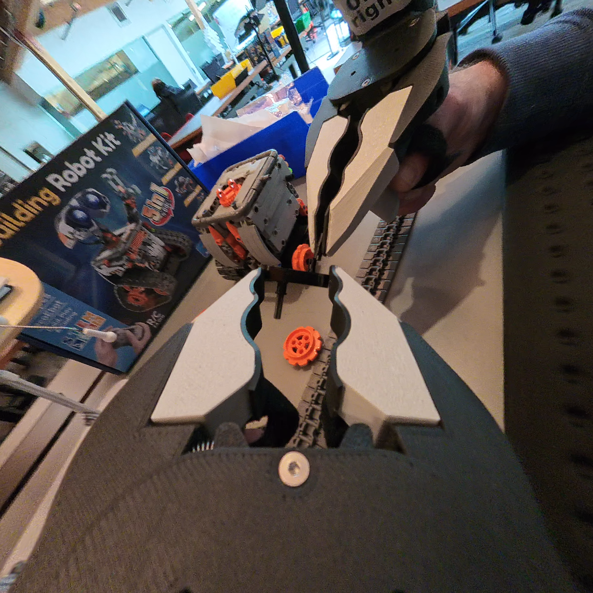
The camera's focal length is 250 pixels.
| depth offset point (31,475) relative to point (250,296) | 9.6 inches |
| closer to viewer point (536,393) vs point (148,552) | point (148,552) |
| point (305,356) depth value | 8.9 inches |
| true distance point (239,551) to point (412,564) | 1.1 inches |
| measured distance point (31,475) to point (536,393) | 23.0 inches |
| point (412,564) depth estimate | 1.5 inches |
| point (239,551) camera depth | 1.6 inches |
